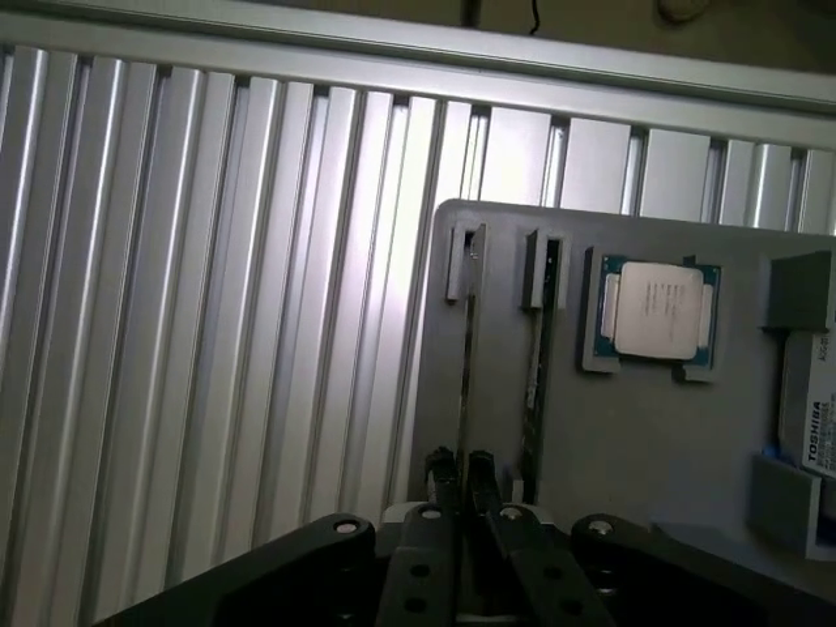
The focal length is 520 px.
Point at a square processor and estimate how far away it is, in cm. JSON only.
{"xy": [657, 307], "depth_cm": 22.9}
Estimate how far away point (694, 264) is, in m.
0.231
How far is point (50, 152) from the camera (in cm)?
25.4
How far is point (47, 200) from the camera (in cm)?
25.4
